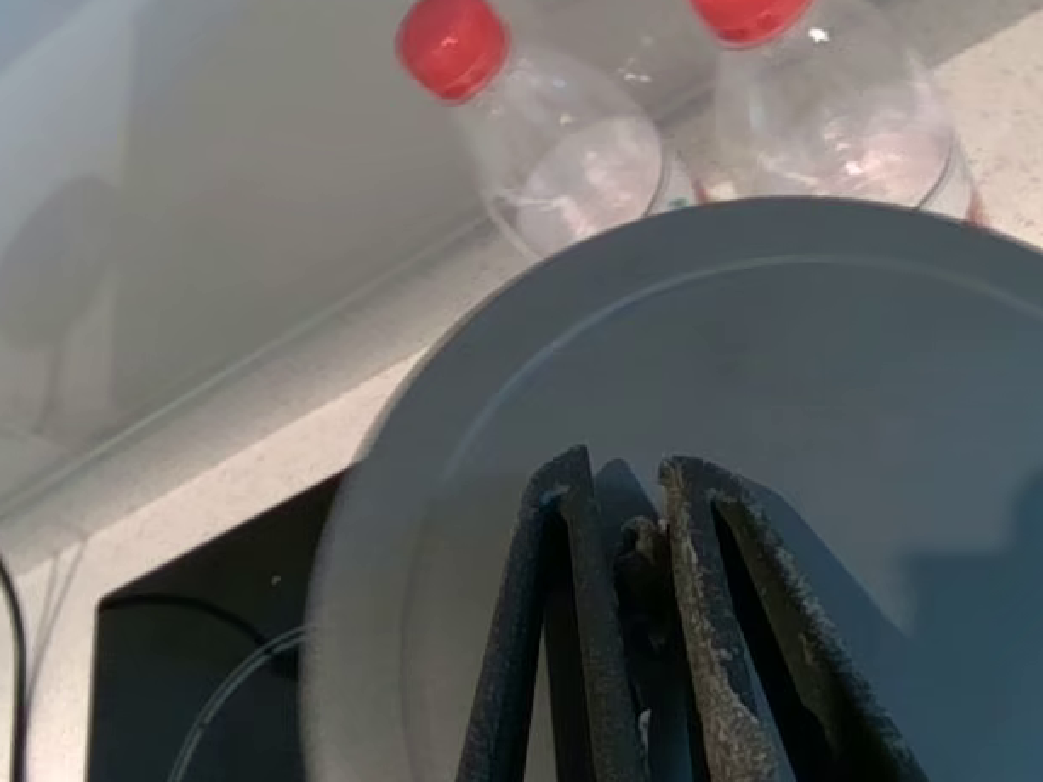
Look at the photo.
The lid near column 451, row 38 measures 3cm across.
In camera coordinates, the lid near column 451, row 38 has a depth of 32cm.
